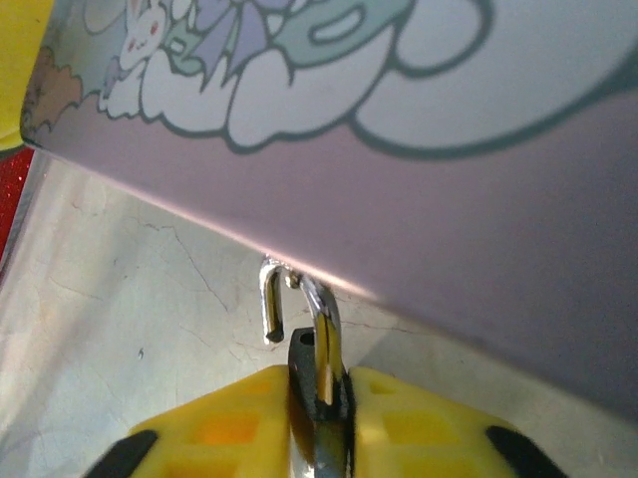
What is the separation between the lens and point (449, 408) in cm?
7.0

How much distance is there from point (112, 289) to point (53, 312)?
8.1 cm

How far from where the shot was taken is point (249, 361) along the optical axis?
0.443 feet

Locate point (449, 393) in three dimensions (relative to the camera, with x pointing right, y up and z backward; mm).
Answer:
(32, -36, -92)

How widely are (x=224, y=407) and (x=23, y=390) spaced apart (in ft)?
0.88

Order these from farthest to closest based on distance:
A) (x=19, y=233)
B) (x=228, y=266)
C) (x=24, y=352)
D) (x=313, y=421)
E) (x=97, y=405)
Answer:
(x=19, y=233), (x=24, y=352), (x=97, y=405), (x=228, y=266), (x=313, y=421)

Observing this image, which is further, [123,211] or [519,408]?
[123,211]

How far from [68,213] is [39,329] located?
8.2 centimetres

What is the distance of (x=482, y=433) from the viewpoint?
0.06 meters

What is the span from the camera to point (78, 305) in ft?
0.77

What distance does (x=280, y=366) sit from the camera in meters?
0.09

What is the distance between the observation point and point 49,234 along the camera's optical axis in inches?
11.44

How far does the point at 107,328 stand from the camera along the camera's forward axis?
0.670 feet

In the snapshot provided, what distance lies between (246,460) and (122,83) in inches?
3.05

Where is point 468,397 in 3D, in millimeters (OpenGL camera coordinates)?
(35, -36, -90)

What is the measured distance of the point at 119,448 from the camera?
60mm

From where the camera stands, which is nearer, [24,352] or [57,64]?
[57,64]

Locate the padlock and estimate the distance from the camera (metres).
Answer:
[324,334], 0.076 metres
